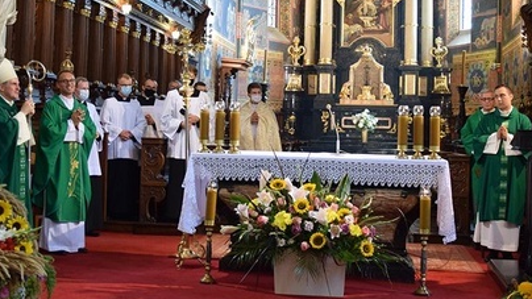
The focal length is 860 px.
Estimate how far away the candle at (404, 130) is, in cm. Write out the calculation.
Edge pixels: (404, 113), (402, 152)
Actual size ≈ 34.7 cm
Apparent size = √((404 − 402)² + (152 − 113)²) = 39 px
Distance = focal length × actual size / apparent size = 860 × 34.7 / 39 = 765.2 cm
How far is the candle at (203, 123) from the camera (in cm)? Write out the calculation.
Edge pixels: (205, 107), (204, 144)
Actual size ≈ 38.2 cm
Apparent size = √((205 − 204)² + (144 − 107)²) = 37 px
Distance = focal length × actual size / apparent size = 860 × 38.2 / 37 = 887.9 cm
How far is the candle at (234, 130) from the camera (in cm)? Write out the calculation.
Edge pixels: (236, 108), (234, 151)
Actual size ≈ 38.8 cm
Apparent size = √((236 − 234)² + (151 − 108)²) = 43 px
Distance = focal length × actual size / apparent size = 860 × 38.8 / 43 = 776.0 cm
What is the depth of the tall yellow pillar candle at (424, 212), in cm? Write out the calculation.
Edge pixels: (425, 188), (424, 235)
Actual size ≈ 38.3 cm
Apparent size = √((425 − 424)² + (235 − 188)²) = 47 px
Distance = focal length × actual size / apparent size = 860 × 38.3 / 47 = 700.8 cm
